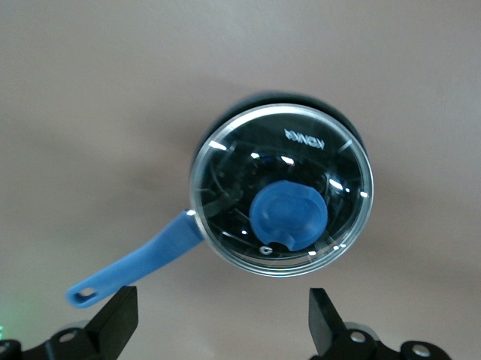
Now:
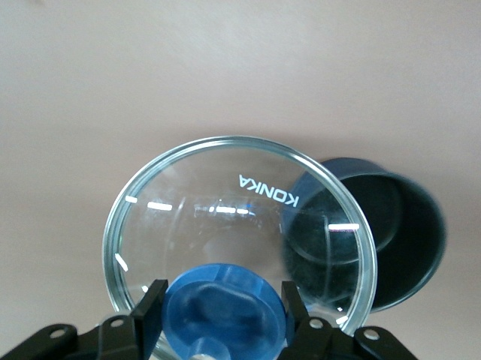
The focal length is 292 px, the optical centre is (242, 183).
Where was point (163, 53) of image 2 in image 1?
out of view
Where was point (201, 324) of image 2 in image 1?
moved
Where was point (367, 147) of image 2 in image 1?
[312, 75]
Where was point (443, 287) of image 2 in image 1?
[351, 251]
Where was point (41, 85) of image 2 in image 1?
out of view
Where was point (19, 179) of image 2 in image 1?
out of view
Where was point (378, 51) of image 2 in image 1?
out of view
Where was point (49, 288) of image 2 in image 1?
out of view
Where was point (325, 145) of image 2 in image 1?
[267, 60]
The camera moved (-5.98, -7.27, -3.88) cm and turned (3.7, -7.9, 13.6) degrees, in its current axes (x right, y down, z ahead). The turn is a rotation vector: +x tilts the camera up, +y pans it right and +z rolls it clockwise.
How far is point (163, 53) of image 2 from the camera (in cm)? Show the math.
Match in image 1: out of view, so can't triangulate
Estimated depth ≈ 31.9 cm
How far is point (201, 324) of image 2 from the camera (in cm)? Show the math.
Match in image 1: it moved, so can't triangulate
Estimated depth ≈ 14.1 cm
